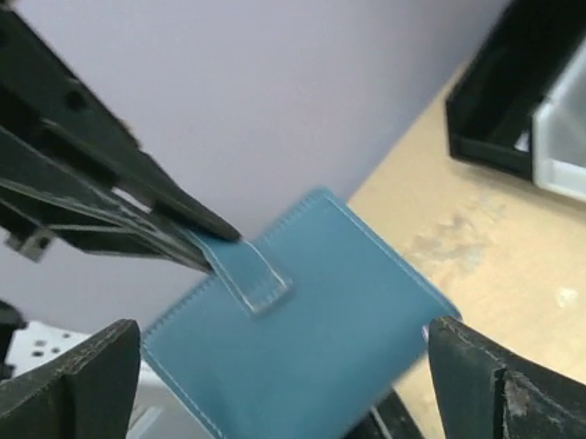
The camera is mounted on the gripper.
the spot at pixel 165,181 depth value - 8.4 in
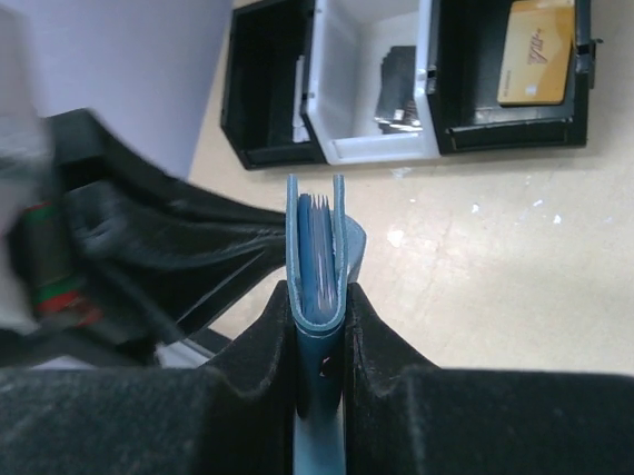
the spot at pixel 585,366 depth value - 13.8 in
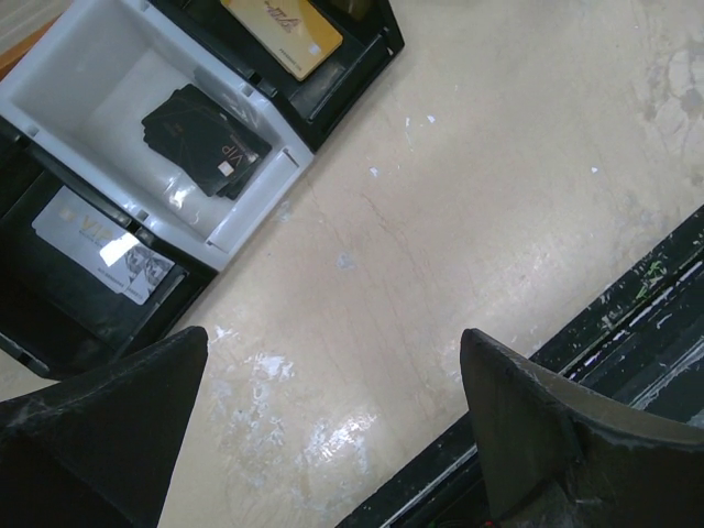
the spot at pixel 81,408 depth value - 3.1 in
